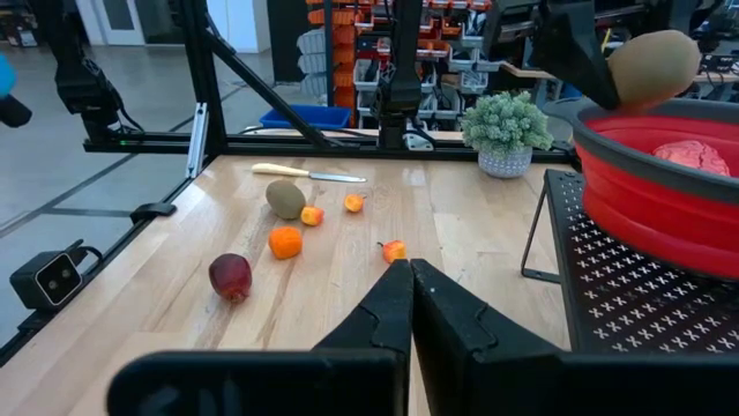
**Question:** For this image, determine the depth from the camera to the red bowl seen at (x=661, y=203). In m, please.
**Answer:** 0.220

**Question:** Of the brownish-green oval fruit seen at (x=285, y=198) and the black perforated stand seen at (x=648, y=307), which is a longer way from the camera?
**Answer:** brownish-green oval fruit

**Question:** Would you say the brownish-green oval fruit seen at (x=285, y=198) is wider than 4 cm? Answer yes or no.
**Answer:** yes

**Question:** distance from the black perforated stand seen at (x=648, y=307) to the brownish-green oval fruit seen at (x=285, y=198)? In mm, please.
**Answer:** 441

